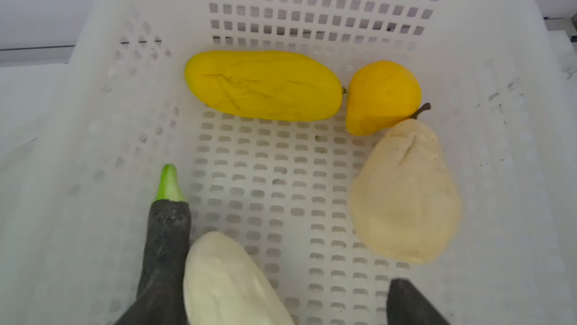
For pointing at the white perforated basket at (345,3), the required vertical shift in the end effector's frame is up.
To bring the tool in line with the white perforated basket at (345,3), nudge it right.
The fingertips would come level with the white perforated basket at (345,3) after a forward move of 17.7cm.
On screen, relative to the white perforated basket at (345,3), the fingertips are lower.
